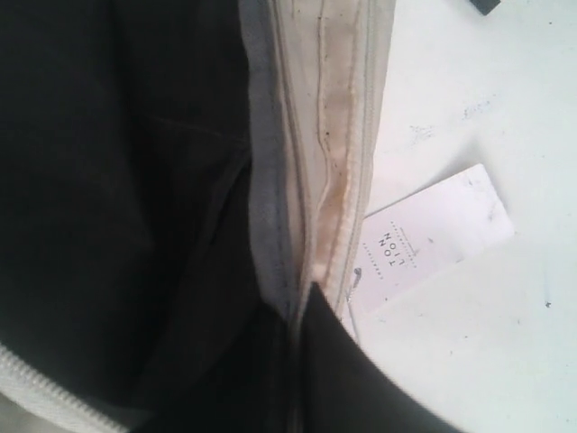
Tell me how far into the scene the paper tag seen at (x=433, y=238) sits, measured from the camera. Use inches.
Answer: 10.5 in from the camera.
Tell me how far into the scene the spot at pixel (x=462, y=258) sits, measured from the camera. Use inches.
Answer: It's roughly 10.5 in from the lens.
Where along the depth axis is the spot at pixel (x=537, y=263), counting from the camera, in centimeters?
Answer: Roughly 27.4 cm.
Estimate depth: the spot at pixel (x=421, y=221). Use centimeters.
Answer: Somewhere near 26.7 cm.
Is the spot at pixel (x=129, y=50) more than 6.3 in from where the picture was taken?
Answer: Yes
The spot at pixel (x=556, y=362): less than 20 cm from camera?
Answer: No
